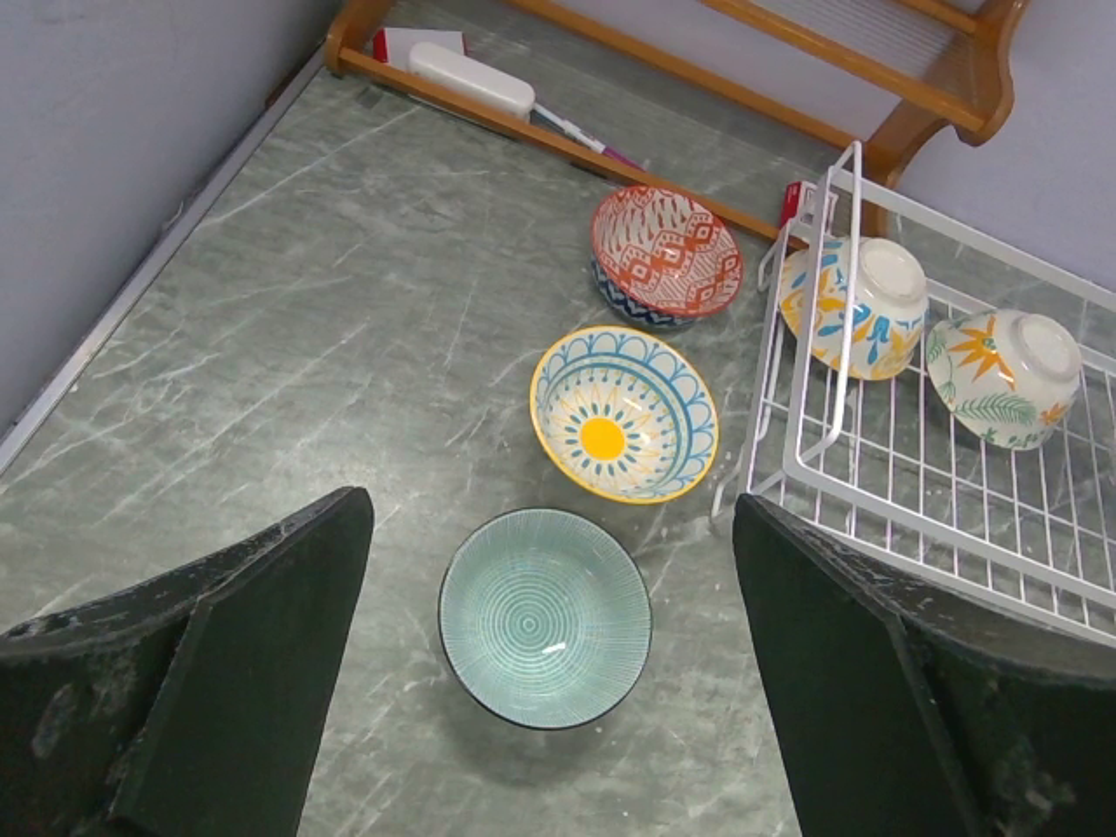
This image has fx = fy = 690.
Width-wise, the teal bowl @ (544, 616) comes in at 11.2 centimeters.
The teal bowl @ (544, 616) lies at roughly 39.2 centimeters from the camera.
